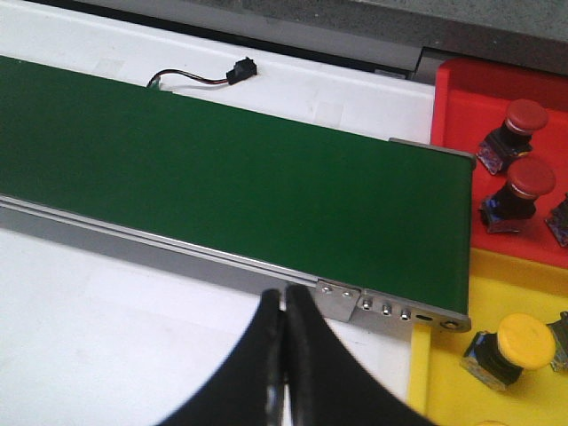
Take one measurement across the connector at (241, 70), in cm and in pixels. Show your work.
Real size ≈ 4.0 cm
Edges: (226, 78), (255, 64)
Size in pixels = √((255 − 226)² + (78 − 64)²) = 32 px
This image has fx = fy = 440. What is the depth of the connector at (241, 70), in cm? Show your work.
Distance = focal length × real size / size in pixels = 440 × 4.0 / 32 = 55.0 cm
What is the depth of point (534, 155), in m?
0.486
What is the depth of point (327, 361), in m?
0.078
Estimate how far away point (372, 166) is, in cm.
38.4
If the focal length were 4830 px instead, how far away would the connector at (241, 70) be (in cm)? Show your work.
Distance = focal length × real size / size in pixels = 4830 × 4.0 / 32 = 603.8 cm
